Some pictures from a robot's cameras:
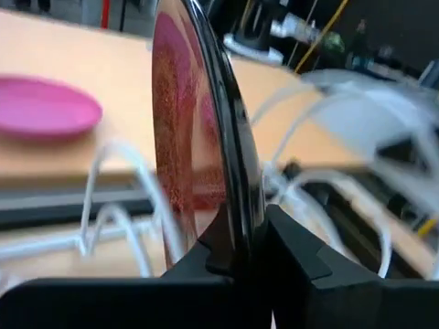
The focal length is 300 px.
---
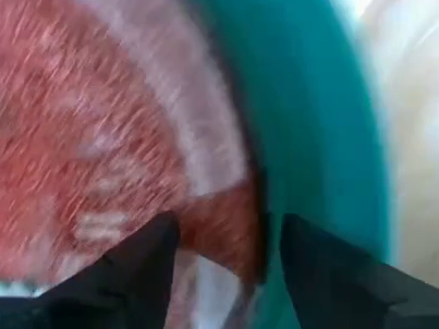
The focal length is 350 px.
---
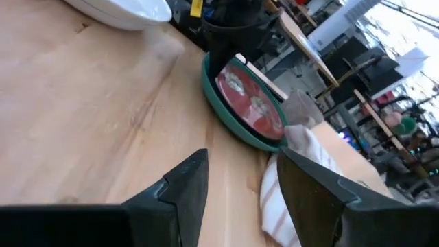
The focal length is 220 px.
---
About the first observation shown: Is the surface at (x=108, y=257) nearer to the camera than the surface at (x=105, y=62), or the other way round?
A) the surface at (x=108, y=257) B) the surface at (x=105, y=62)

A

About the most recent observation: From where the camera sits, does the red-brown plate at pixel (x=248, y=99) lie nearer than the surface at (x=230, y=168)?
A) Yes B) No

B

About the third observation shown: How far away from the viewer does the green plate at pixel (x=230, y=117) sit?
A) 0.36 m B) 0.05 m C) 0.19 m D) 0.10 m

A

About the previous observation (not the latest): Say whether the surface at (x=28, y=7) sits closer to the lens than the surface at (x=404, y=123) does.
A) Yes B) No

A

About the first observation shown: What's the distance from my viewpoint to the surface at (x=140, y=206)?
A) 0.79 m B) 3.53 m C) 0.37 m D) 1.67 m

C

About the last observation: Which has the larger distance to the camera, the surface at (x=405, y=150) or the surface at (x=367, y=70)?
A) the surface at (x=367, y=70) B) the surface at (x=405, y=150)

A

